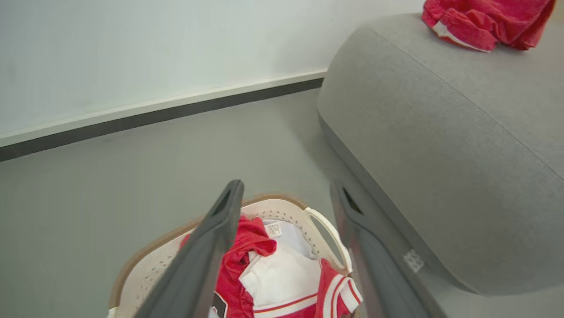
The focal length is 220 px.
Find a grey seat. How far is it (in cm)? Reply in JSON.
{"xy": [441, 114], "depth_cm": 32.8}
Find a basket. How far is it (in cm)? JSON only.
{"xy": [279, 208], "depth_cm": 39.2}
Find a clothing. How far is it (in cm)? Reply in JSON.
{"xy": [296, 288], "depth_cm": 33.1}
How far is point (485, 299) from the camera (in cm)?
45.6
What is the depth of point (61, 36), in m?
0.374
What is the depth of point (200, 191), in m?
0.515
